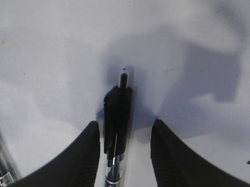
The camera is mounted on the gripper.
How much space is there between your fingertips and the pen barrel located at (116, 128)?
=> 1.3 cm.
